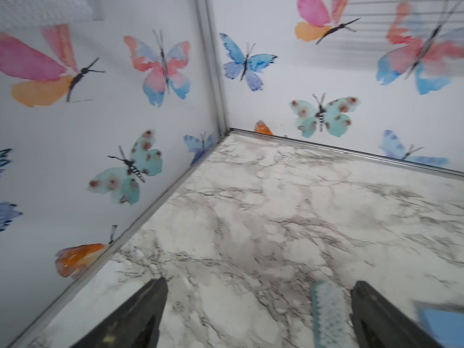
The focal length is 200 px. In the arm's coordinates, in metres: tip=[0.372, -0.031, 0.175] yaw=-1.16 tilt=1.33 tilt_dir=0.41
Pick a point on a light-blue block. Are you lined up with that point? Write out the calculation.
Light-blue block: pixel (456, 328)
Going straight down, the gripper lands: below the picture
Gap right in the picture ≈ 0.210 m
Gap up in the picture ≈ 0.019 m
Picture right, in the arm's axes = (cos(yaw), sin(yaw)) = (cos(-1.16), sin(-1.16)) = (0.399, -0.917)
Picture up, in the arm's axes = (-sin(yaw), cos(yaw)) = (0.917, 0.399)
Move = gap right × picture right + gap up × picture up = 0.210 × (0.399, -0.917) + 0.019 × (0.917, 0.399) = (0.101, -0.185) m
New position = tip + move = (0.372, -0.031) + (0.101, -0.185) = (0.473, -0.216) m
Length of the move = √(0.101² + (-0.185)²) = 0.211 m
Lined up (within 0.02 m)? 0.211 ≥ 0.02, so no
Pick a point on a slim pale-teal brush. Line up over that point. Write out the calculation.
Slim pale-teal brush: pixel (329, 313)
Going straight down, the gripper lands: below the picture
Gap right in the picture ≈ 0.081 m
Gap up in the picture ≈ 0.035 m
Picture right, in the arm's axes = (cos(yaw), sin(yaw)) = (cos(-1.16), sin(-1.16)) = (0.399, -0.917)
Picture up, in the arm's axes = (-sin(yaw), cos(yaw)) = (0.917, 0.399)
Move = gap right × picture right + gap up × picture up = 0.081 × (0.399, -0.917) + 0.035 × (0.917, 0.399) = (0.064, -0.060) m
New position = tip + move = (0.372, -0.031) + (0.064, -0.060) = (0.436, -0.091) m
Length of the move = √(0.064² + (-0.060)²) = 0.088 m
Lined up already (within 0.02 m)? 0.088 ≥ 0.02, so no
